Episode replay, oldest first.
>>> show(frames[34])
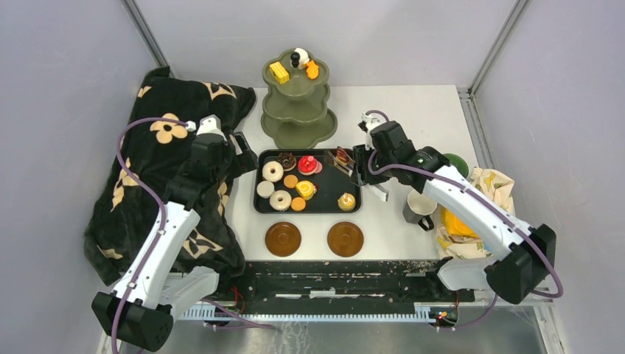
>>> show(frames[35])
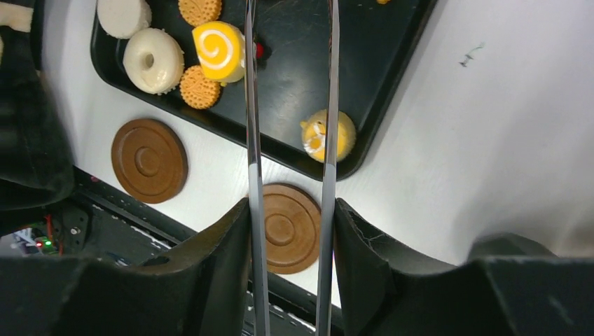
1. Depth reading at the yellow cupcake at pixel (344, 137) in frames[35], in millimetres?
Approx. 292 mm.
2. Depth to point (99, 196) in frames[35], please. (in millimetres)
Approx. 443 mm.
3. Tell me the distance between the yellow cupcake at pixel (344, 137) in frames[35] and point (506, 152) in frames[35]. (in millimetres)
Approx. 150 mm.
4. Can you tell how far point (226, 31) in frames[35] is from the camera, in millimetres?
Approx. 295 mm.
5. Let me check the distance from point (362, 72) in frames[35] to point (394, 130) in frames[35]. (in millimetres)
Approx. 66 mm.
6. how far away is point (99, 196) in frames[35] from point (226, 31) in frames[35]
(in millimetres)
Approx. 318 mm.
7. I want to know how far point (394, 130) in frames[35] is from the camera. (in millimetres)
Approx. 303 mm.
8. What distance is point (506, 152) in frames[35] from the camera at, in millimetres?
Approx. 279 mm.
